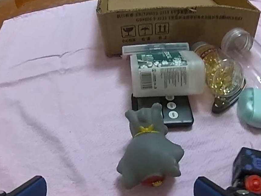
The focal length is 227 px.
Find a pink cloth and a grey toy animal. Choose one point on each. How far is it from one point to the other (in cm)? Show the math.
Pink cloth: at (37, 90), depth ≈ 30.5 cm
Grey toy animal: at (148, 154), depth ≈ 18.9 cm
Gap in the image plane ≈ 16.0 cm
Depth gap = 30.5 - 18.9 = 11.6 cm
Distance = sqrt(gap in the image plane^2 + depth gap^2) = sqrt(16.0^2 + 11.6^2) = 19.8 cm
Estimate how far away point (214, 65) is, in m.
0.247
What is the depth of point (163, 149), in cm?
18.9
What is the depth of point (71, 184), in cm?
21.7
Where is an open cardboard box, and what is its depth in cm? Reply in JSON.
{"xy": [177, 14], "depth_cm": 28.1}
